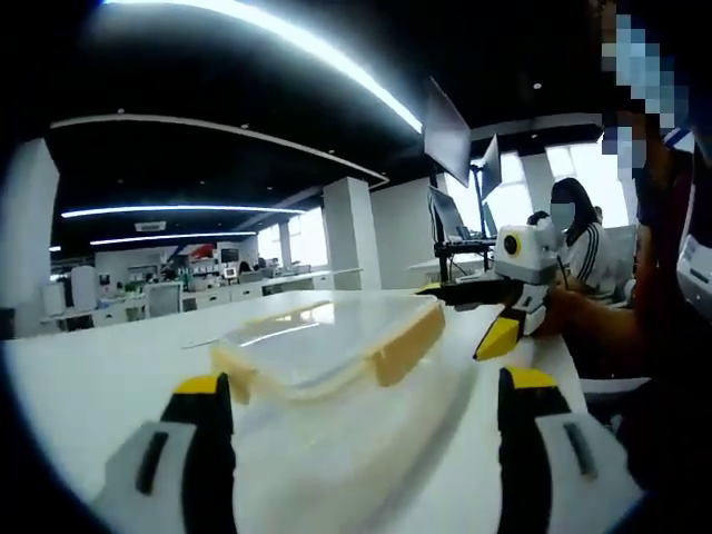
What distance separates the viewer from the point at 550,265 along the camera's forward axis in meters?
0.20

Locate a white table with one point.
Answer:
(100, 389)

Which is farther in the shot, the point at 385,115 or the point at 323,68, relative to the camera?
the point at 385,115

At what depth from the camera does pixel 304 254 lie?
6.05 metres

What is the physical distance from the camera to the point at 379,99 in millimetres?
2020

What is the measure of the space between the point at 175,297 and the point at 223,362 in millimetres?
2169

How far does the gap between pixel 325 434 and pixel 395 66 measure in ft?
9.25

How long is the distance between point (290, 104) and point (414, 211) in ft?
11.55

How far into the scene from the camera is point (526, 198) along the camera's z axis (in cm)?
354.6

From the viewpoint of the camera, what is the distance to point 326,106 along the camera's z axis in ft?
7.92

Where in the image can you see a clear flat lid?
(305,339)

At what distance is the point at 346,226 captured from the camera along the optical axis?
174.50 inches

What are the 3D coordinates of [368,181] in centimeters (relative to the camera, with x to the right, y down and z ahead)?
(16.0, -186.8, 503.0)

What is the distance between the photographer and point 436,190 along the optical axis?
3.026ft

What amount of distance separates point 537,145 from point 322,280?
4685 mm

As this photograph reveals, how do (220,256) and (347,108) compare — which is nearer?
(347,108)

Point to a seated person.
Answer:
(579, 250)

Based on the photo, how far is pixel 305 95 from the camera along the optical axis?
2.12 metres

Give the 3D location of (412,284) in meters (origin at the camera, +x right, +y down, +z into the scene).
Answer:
(1.117, 0.416, 5.105)

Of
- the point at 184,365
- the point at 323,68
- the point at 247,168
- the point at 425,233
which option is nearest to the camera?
the point at 184,365
